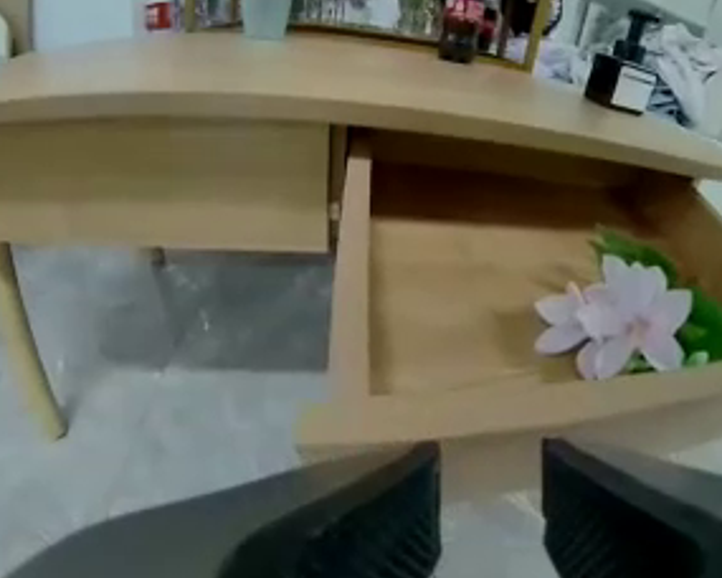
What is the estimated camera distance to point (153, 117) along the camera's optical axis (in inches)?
9.75

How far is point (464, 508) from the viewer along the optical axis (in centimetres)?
45.5

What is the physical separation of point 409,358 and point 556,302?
0.102m

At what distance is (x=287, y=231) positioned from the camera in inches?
12.71

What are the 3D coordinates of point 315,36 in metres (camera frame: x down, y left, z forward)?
(-0.441, 0.105, 0.626)

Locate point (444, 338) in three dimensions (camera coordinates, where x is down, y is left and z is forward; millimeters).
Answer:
(32, -51, 237)

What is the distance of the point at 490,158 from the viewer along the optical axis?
0.380 m

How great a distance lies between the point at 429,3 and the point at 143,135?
90.9cm

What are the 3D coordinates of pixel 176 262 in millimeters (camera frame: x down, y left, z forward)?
(-52, 399, 843)

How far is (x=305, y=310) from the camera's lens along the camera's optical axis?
742mm

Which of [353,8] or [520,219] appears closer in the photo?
[520,219]

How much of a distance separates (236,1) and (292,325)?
2.566 feet

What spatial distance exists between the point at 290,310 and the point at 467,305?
52.8 cm

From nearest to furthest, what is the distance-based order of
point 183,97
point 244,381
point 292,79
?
1. point 183,97
2. point 292,79
3. point 244,381

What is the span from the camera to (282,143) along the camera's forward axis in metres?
0.262

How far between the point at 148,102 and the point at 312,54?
25.8 centimetres

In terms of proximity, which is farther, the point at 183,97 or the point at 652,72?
the point at 652,72

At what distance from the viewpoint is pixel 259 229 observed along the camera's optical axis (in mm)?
321

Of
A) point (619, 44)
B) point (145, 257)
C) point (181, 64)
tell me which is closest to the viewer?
point (181, 64)

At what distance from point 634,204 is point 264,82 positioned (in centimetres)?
40.4

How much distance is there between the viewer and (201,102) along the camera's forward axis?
229 mm

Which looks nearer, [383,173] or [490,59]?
[383,173]

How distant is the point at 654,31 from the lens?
893 mm
